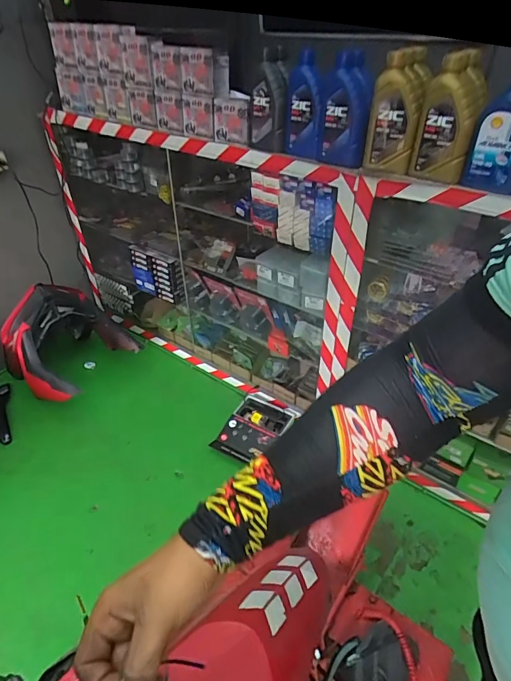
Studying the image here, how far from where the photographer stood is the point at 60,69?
1646 mm

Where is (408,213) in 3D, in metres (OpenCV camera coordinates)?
(0.416, -0.348, 1.165)

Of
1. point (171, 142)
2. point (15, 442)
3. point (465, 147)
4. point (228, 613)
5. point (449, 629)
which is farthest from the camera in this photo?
point (15, 442)

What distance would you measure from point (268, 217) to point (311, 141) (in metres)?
0.258

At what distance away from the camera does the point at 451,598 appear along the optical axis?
124.8 centimetres

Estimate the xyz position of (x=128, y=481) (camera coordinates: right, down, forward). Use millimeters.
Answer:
(-492, 546, 1653)

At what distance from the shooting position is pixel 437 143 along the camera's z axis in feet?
3.110

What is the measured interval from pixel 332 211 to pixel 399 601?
45.12 inches

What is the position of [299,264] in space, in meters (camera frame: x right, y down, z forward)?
(0.140, -0.241, 1.363)

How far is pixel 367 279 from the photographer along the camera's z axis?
130.2 centimetres

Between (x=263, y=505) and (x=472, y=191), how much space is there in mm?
908

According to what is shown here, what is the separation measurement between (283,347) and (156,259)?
67.7 cm

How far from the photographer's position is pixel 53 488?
1656mm

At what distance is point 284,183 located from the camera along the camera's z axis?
1220 mm

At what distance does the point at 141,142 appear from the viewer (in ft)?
5.148

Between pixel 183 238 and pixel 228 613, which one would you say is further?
pixel 183 238

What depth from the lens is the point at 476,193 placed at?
963 mm

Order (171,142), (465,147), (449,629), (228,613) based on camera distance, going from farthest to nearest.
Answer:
(171,142)
(449,629)
(465,147)
(228,613)

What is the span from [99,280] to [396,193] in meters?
1.687

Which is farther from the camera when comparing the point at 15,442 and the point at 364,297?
the point at 15,442

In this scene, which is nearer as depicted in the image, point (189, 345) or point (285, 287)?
point (285, 287)

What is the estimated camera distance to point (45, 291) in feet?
5.947

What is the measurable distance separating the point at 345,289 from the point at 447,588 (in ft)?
3.092
